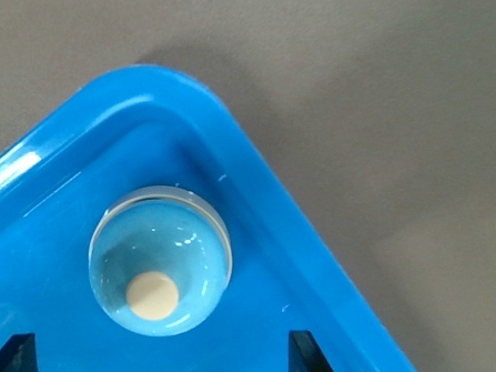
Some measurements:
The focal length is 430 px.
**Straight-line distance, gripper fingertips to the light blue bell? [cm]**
2.6

